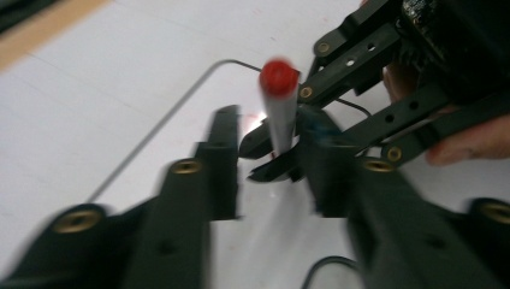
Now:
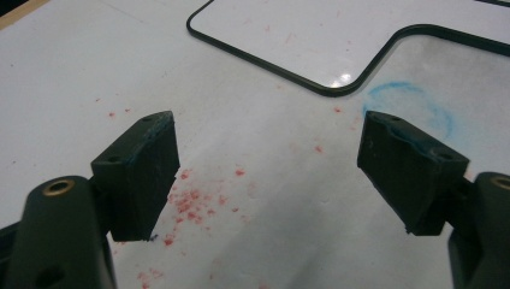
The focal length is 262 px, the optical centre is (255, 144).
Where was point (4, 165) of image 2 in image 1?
out of view
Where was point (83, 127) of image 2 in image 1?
out of view
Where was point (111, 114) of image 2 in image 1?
out of view
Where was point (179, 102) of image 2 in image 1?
out of view
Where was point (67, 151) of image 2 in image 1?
out of view
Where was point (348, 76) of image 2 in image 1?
out of view
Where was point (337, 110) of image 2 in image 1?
out of view
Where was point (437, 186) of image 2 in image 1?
on the gripper
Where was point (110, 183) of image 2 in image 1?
on the gripper
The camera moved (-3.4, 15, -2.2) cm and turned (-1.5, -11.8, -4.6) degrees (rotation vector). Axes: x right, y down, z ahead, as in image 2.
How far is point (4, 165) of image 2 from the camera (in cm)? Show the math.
In image 1: out of view, so can't triangulate
Depth by eye ≈ 17.9 cm
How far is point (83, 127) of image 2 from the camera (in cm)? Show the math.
In image 1: out of view, so can't triangulate
Depth by eye ≈ 18.6 cm
